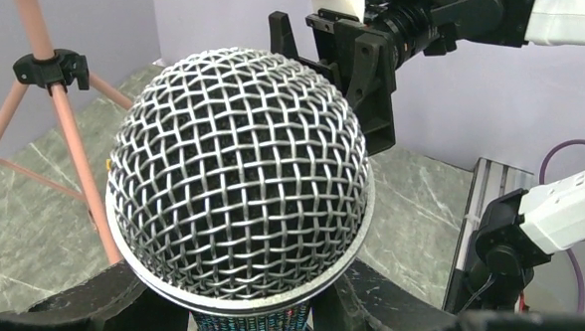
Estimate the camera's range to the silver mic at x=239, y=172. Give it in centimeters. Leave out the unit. 7.2
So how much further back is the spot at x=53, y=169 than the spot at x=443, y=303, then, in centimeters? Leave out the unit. 11.1
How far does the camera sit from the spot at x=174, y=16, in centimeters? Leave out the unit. 89.9
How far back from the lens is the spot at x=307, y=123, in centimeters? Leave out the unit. 7.8
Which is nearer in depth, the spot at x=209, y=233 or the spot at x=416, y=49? spot at x=209, y=233
